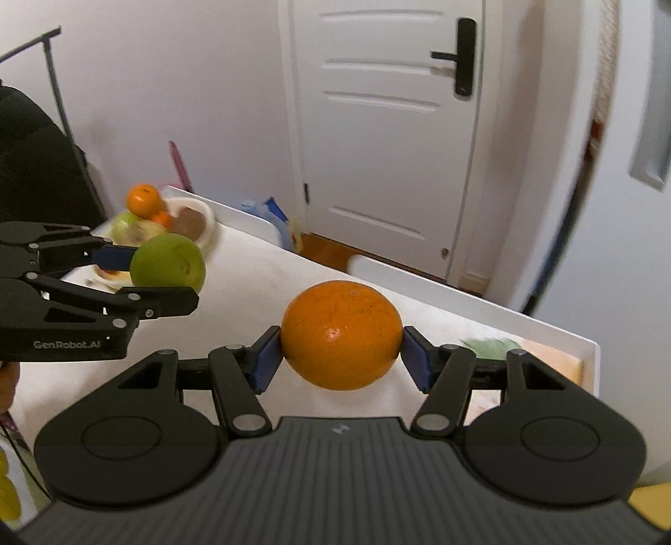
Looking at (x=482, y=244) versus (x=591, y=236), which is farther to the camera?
(x=482, y=244)

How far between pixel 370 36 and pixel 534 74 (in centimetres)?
59.9

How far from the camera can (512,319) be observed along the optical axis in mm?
262

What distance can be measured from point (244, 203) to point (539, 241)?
959mm

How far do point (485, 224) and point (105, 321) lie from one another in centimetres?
125.1

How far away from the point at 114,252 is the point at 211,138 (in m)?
1.031

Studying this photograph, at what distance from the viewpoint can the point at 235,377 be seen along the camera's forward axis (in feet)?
0.251

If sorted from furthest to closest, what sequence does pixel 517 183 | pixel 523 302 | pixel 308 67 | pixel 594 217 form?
1. pixel 308 67
2. pixel 517 183
3. pixel 523 302
4. pixel 594 217

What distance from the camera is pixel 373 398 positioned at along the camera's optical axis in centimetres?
24.3

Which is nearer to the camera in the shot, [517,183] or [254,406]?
[254,406]

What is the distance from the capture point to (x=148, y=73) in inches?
28.13

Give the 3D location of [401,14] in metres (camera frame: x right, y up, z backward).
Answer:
(0.216, 0.849, -0.832)

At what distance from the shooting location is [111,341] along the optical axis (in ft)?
0.337

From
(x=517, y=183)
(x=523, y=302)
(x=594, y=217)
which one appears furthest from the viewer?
(x=517, y=183)

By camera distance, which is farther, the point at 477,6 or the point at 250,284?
the point at 477,6

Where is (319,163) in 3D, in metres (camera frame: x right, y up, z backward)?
(-0.095, 0.442, -1.427)

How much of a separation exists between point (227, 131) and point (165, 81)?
1.151 ft

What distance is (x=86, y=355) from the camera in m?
0.092

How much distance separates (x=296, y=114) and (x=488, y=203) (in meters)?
0.919

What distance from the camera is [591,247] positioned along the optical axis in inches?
9.67

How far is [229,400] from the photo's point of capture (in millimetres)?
65

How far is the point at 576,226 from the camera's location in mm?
247

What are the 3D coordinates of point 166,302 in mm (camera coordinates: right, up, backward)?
(-93, -24, -148)
